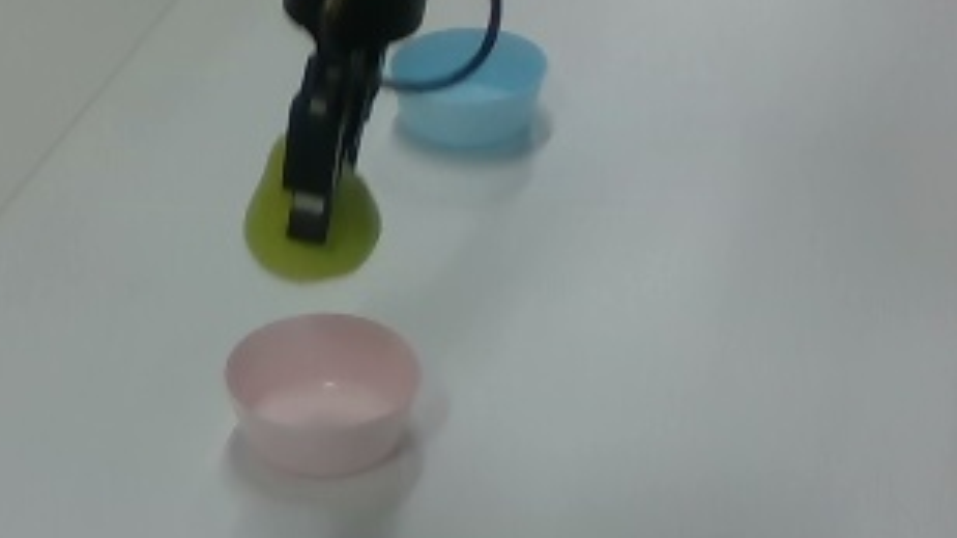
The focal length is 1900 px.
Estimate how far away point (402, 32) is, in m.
0.96
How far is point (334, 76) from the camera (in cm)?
96.9
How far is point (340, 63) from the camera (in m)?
0.96
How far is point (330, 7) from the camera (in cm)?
94.8
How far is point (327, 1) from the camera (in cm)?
94.7
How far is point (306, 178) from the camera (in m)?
0.98
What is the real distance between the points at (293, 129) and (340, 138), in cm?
4.3
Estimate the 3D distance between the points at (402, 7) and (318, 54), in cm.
4.8
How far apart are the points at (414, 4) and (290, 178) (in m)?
0.11
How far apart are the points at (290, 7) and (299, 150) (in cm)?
7.3
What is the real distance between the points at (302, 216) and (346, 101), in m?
0.07
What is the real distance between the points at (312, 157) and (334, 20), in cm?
7.0
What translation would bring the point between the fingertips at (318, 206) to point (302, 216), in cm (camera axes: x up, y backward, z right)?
-0.9, 4.7, -1.1
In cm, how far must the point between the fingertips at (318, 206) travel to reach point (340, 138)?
7.6
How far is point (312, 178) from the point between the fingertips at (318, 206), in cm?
7.9
